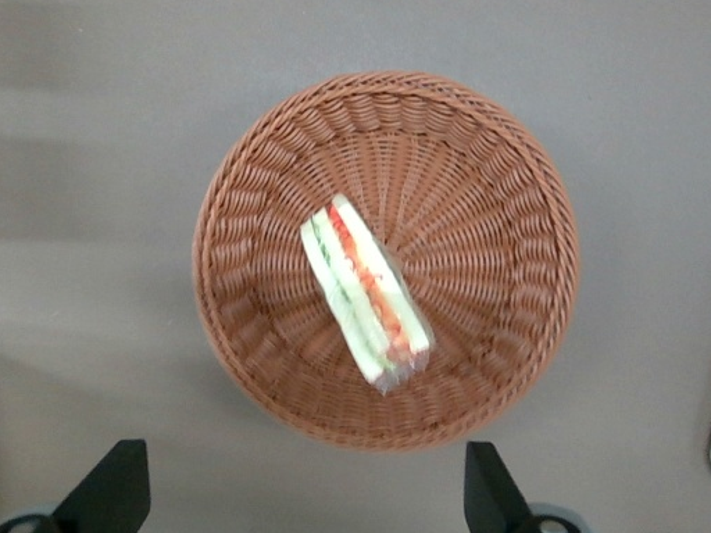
Q1. What's the 3D distance the sandwich at (364, 292) to the round reddish-brown wicker basket at (486, 186), in inches? Answer in a sentence.
A1. They're about 5.9 inches apart.

Q2. What's farther from the viewpoint: the round reddish-brown wicker basket at (486, 186) or the sandwich at (364, 292)? Answer in a sentence.
A2. The round reddish-brown wicker basket, it's more distant.

Q3. Length of the straight line joining pixel (458, 353) and pixel (131, 411), in inches? Tell me briefly.
A3. Roughly 11.9 inches in a straight line.

Q4. what depth is pixel (131, 411) at
[inches] Answer in a sentence.
A4. I'd estimate 19.3 inches.

Q5. distance camera pixel (367, 385)
[inches] Answer in a sentence.
A5. It's about 18.3 inches away.

Q6. Of the two, pixel (99, 381) and pixel (321, 118), which is closest to the camera? Answer in a sentence.
A6. That's pixel (321, 118).

